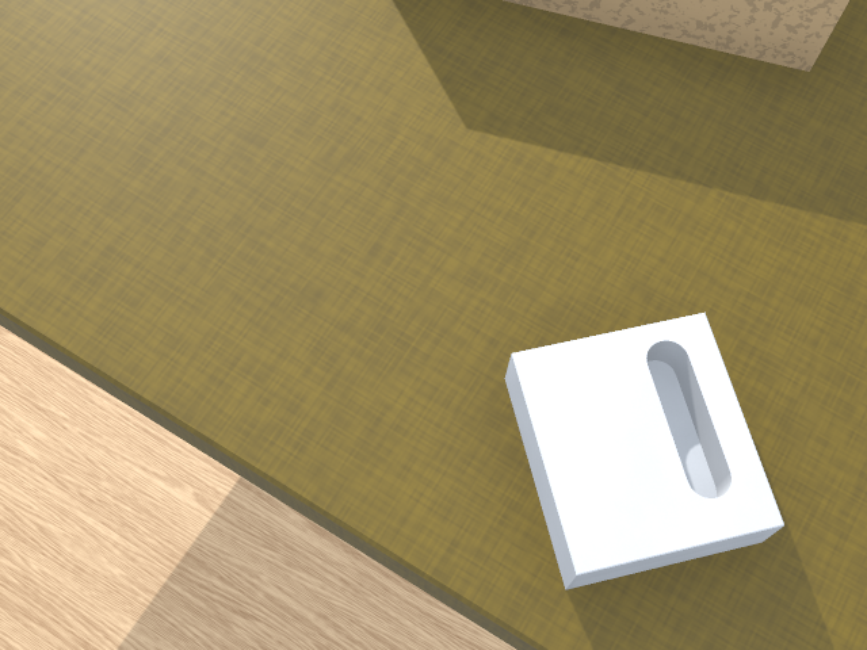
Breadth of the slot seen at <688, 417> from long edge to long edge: 1.9 centimetres
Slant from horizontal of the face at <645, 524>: 0 degrees
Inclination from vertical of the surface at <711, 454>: 1 degree
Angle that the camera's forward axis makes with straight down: 24 degrees
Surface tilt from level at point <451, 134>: 0 degrees
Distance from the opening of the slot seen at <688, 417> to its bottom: 2.3 centimetres
